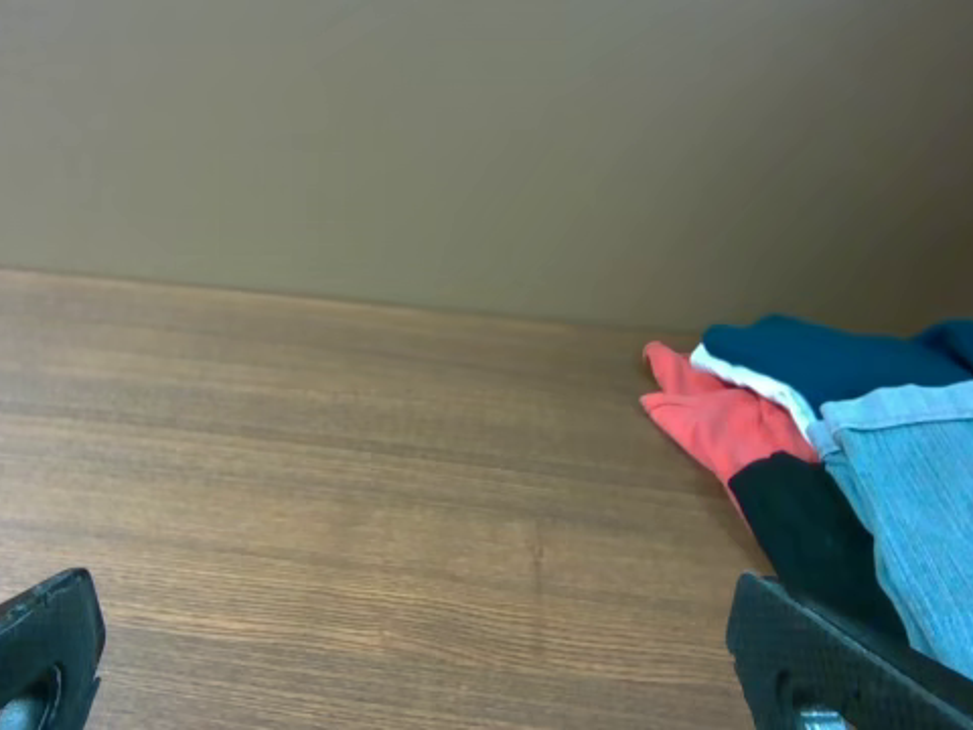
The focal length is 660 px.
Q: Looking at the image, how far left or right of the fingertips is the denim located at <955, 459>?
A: Right 28.8 centimeters
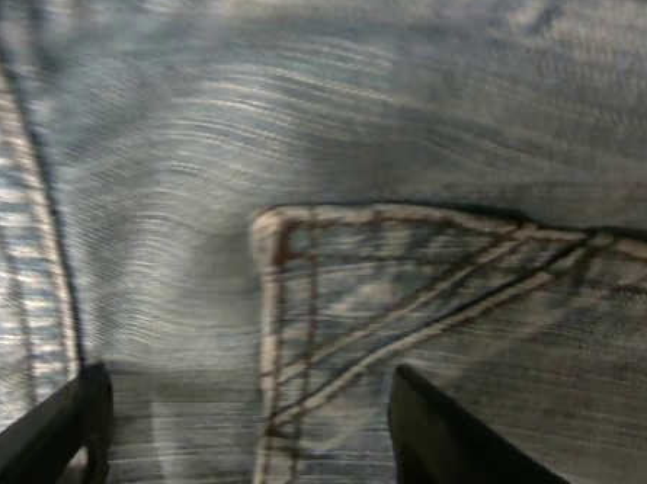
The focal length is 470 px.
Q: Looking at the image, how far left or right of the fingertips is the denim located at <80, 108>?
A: Left 3.2 centimeters
